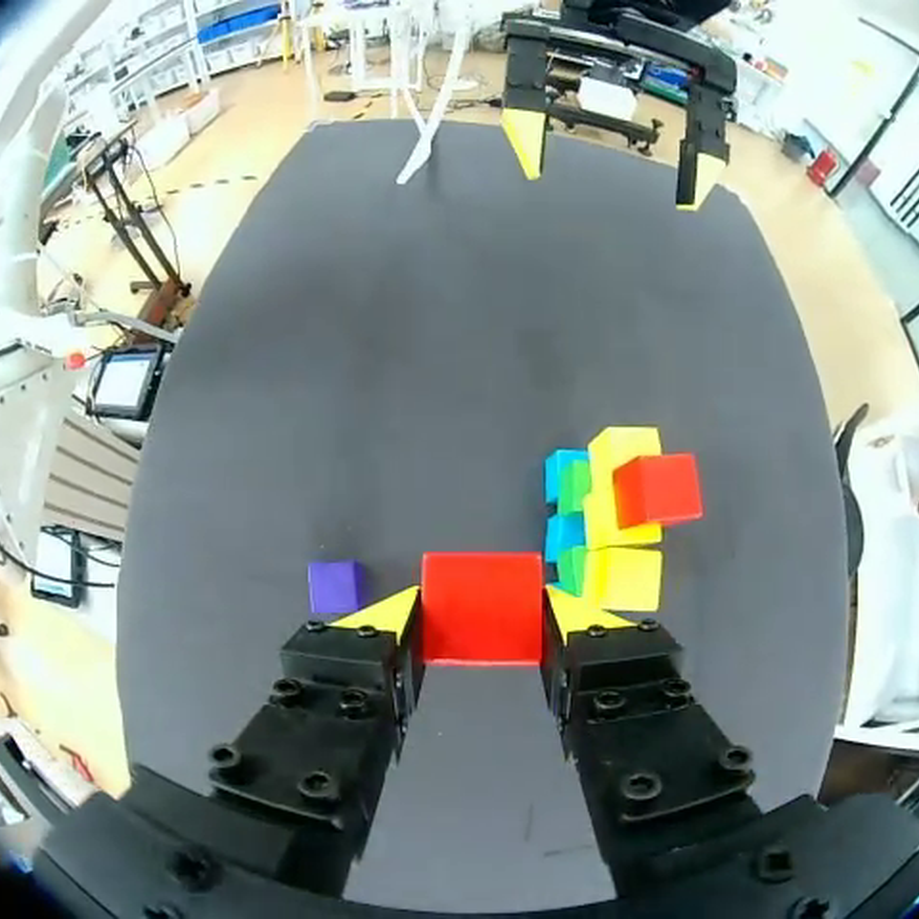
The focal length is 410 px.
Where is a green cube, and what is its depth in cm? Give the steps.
Pixel: (575, 477)
Edges: (572, 511), (577, 459)
Size in pixels = √((577 - 572)² + (511 - 459)²) = 52 px
Physical size ≈ 2.9 cm
Distance = focal length × physical size / size in pixels = 410 × 2.9 / 52 = 22.9 cm
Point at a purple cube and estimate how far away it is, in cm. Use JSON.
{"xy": [337, 582], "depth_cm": 21.2}
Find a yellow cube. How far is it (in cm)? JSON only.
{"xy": [623, 575], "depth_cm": 17.9}
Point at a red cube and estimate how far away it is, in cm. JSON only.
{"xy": [657, 489], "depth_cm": 16.4}
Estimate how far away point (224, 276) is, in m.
0.305
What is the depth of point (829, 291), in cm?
171.8
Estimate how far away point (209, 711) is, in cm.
18.9
